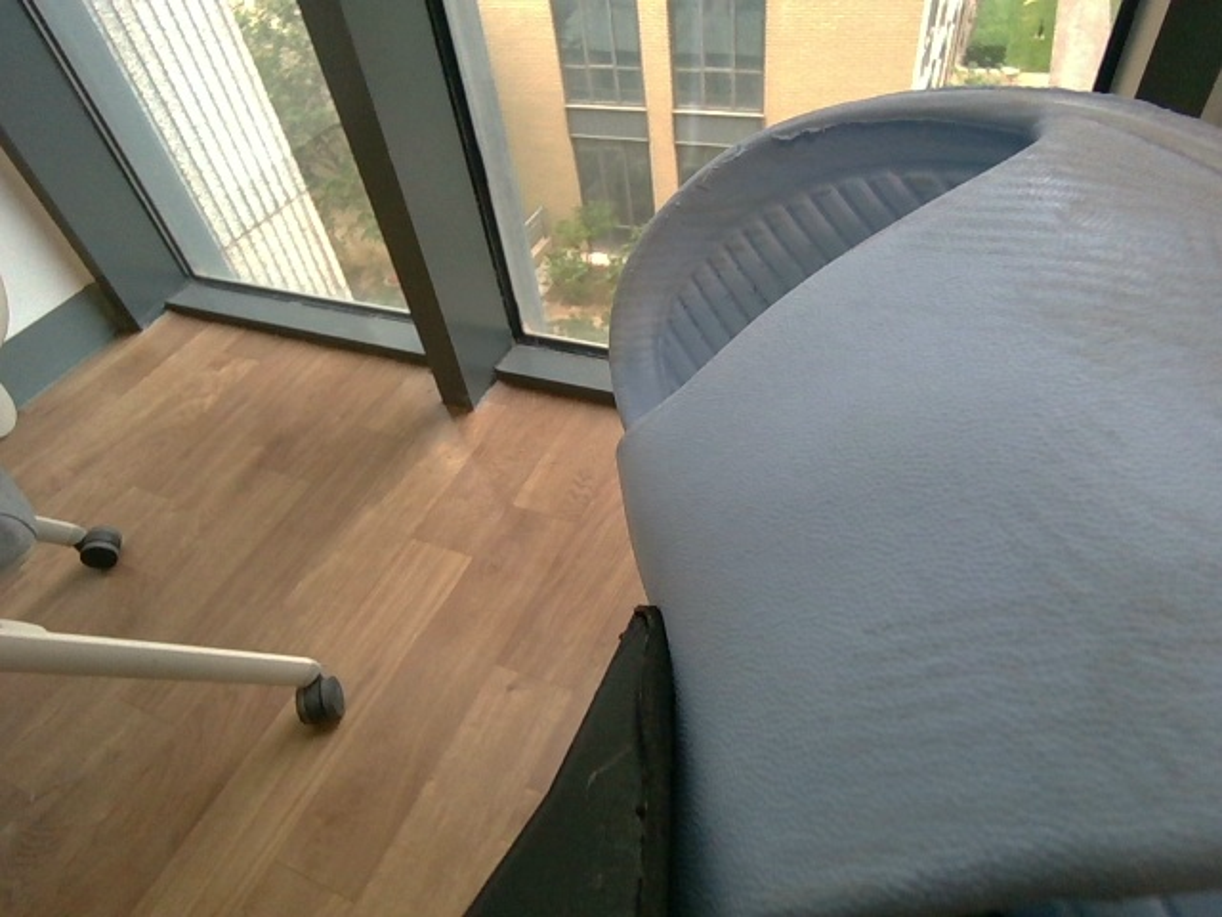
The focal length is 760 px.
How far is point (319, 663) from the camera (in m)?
0.88
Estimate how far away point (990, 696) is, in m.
0.06
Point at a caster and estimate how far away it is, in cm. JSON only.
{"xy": [319, 702], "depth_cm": 85.0}
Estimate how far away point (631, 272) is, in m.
0.13
